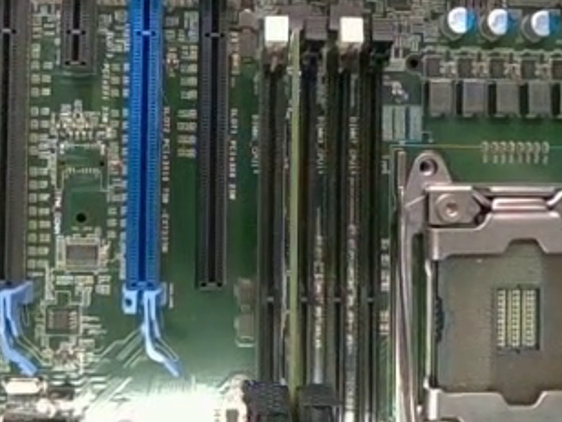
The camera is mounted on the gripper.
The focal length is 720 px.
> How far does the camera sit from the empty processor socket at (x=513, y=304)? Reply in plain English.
Estimated at 228 mm.
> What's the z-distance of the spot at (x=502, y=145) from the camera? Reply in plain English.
Somewhere near 226 mm.
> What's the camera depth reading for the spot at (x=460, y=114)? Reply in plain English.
The camera is 224 mm from the spot at (x=460, y=114).
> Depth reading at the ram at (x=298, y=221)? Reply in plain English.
It's roughly 220 mm from the lens.
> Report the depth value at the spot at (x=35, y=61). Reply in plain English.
I'd estimate 213 mm.
